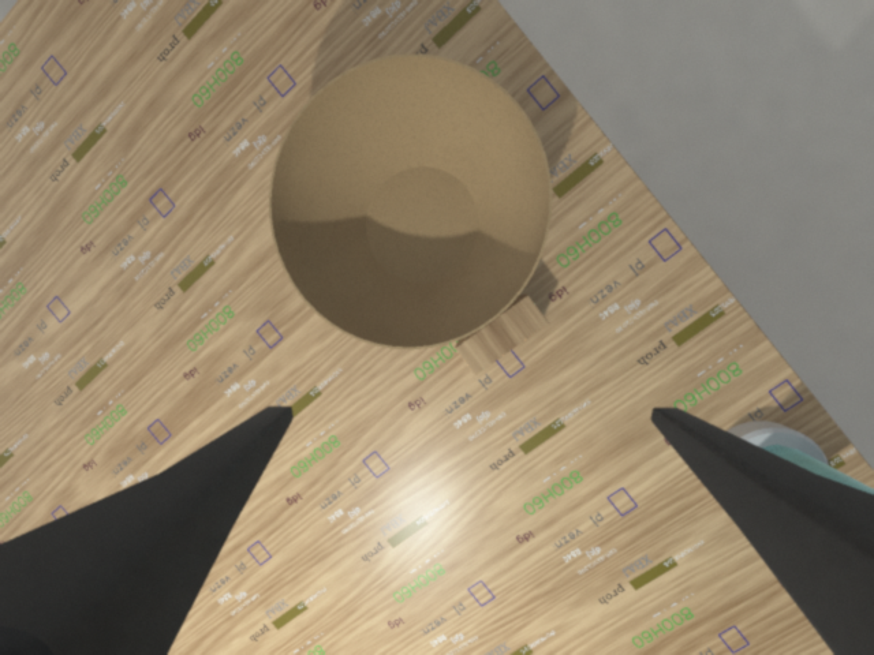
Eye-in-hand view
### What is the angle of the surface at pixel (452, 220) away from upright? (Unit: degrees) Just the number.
90

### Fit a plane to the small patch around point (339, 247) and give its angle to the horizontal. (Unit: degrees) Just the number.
50

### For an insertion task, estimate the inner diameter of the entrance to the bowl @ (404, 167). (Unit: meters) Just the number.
0.204

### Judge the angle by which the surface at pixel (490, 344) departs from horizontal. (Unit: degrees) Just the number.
0

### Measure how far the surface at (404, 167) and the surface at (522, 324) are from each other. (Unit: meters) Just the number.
0.178

